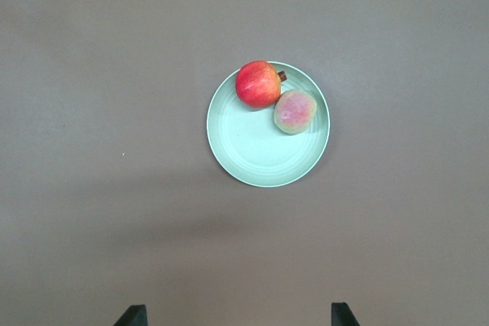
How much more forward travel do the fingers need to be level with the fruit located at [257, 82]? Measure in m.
Roughly 0.370m.
